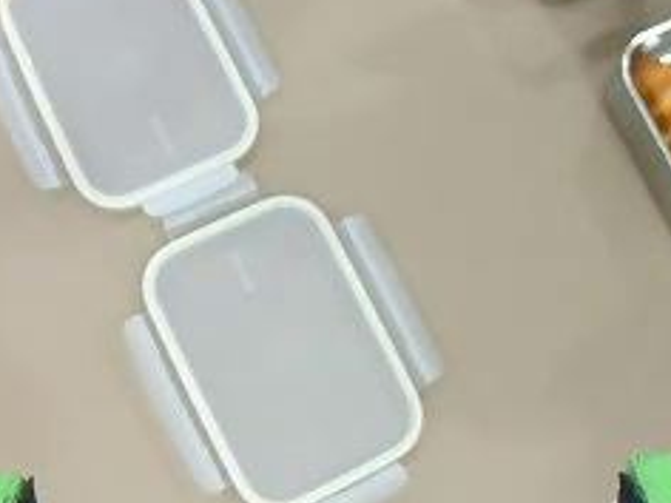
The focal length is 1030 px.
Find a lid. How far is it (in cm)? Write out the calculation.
Pixel: (294, 382)
Opposite edges: (216, 223), (347, 485)
Span in the image = sqrt((347 - 216)^2 + (485 - 223)^2) = 293 px
Actual span ≈ 18.8 cm
Distance from the camera = focal length * actual span / span in the image = 1030 * 18.8 / 293 = 66.1 cm
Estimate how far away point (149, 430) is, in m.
0.628
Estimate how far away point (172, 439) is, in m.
0.629
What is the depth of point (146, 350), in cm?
63.7
